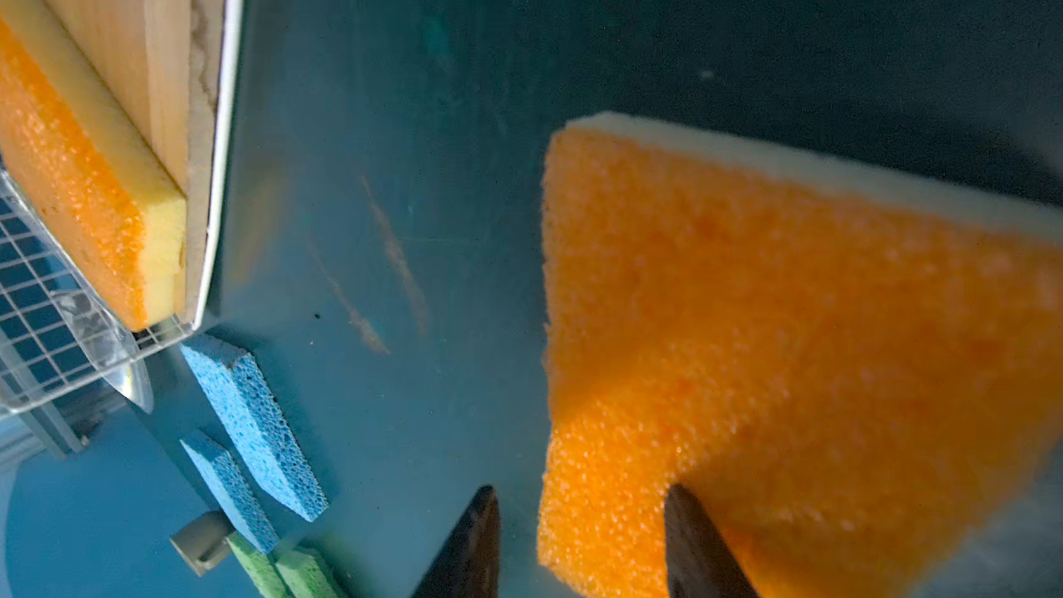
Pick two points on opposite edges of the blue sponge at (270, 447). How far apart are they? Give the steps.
True size ≈ 13.1 cm
Endpoints: (206, 335), (311, 520)
Size in the image = √((311 − 206)² + (520 − 335)²) = 213 px
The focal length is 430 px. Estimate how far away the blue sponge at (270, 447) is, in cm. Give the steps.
Distance from the camera = focal length × true size ÷ size in the image = 430 × 13.1 ÷ 213 = 26.4 cm
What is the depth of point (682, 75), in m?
0.07
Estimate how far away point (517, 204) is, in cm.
10.4
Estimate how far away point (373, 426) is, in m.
0.20
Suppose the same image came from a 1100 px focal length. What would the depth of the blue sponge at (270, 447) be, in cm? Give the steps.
Distance from the camera = focal length × true size ÷ size in the image = 1100 × 13.1 ÷ 213 = 67.7 cm
